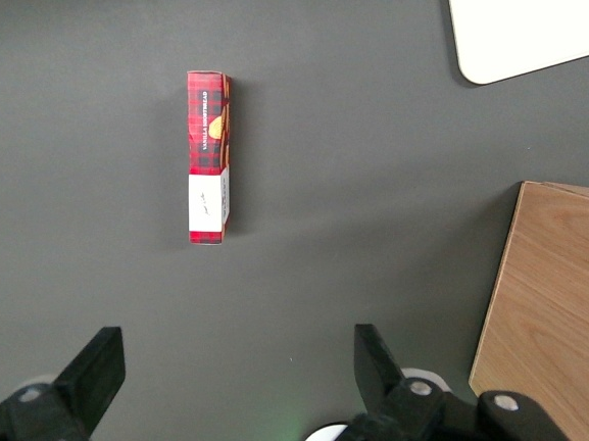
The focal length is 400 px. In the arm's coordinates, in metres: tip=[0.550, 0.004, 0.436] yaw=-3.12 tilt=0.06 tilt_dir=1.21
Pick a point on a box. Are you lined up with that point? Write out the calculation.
Box: pixel (208, 88)
Where the gripper would land: (261, 172)
Error right in the picture ≈ -0.058 m
Error up in the picture ≈ 0.114 m
Picture right, in the arm's axes = (cos(yaw), sin(yaw)) = (cos(-3.12), sin(-3.12)) = (-1.000, -0.022)
Picture up, in the arm's axes = (-sin(yaw), cos(yaw)) = (0.022, -1.000)
Move = error right × picture right + error up × picture up = -0.058 × (-1.000, -0.022) + 0.114 × (0.022, -1.000) = (0.061, -0.113) m
Goal = tip + move = (0.550, 0.004) + (0.061, -0.113) = (0.611, -0.109) m
Distance to move = √(0.061² + (-0.113)²) = 0.128 m
Lined up (within 0.02 m)? 0.128 ≥ 0.02, so no
